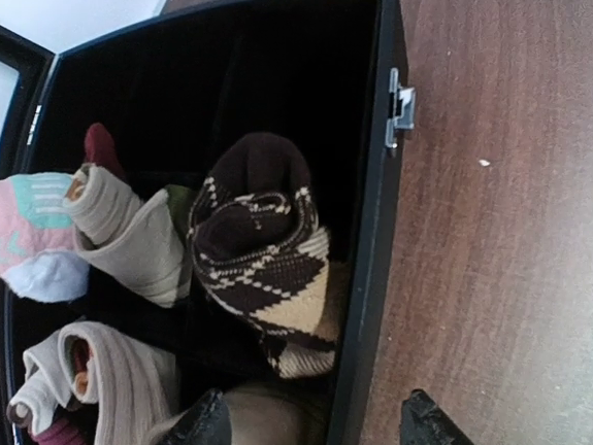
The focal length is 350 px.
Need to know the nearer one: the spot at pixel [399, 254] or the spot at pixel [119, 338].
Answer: spot at pixel [119, 338]
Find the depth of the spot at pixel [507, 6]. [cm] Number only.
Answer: 17.0
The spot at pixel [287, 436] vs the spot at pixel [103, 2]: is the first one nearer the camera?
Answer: Yes.
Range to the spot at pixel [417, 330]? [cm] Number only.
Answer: 16.9
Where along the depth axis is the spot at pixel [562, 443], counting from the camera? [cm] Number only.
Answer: 12.8
